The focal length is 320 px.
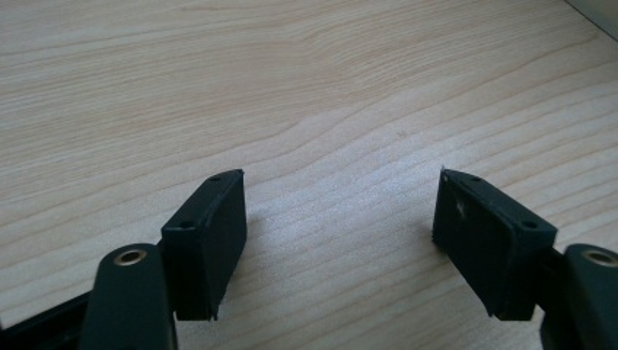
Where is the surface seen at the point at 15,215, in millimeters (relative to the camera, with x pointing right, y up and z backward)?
(-103, -14, -110)

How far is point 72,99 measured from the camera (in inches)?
5.38

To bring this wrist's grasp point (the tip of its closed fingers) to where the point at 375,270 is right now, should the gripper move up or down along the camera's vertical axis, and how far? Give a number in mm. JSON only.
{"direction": "down", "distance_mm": 23}

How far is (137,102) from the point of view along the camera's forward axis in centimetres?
13.6

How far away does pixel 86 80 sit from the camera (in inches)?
5.60

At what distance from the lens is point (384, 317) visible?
0.09 m

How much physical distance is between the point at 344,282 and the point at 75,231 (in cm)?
9.2

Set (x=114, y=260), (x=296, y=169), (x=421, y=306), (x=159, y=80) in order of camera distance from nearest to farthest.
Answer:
1. (x=114, y=260)
2. (x=421, y=306)
3. (x=296, y=169)
4. (x=159, y=80)

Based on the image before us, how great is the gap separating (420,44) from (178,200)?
13.1 centimetres

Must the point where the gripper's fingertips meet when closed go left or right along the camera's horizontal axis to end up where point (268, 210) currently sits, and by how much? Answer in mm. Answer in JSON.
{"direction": "left", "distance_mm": 24}

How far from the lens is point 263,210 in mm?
111

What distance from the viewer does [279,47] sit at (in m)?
0.15

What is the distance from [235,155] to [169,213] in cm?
3.2

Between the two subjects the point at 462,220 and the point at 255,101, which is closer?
the point at 462,220

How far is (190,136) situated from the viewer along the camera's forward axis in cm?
12.7

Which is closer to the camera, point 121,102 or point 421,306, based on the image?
point 421,306

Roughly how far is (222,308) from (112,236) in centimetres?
4.6

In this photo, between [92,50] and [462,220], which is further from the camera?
[92,50]

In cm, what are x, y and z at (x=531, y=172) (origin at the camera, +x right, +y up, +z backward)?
(8.3, 0.1, -11.7)

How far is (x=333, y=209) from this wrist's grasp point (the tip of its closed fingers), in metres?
0.005

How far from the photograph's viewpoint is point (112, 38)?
157 mm

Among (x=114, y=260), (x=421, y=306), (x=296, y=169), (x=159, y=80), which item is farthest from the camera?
(x=159, y=80)

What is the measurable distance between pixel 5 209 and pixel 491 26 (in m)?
0.22

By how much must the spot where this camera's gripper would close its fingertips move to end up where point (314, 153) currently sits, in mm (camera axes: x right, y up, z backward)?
(-8, 16, -9)

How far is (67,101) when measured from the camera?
136 mm

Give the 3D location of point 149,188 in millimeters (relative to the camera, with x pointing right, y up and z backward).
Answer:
(-58, -5, -115)

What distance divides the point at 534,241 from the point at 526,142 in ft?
0.26
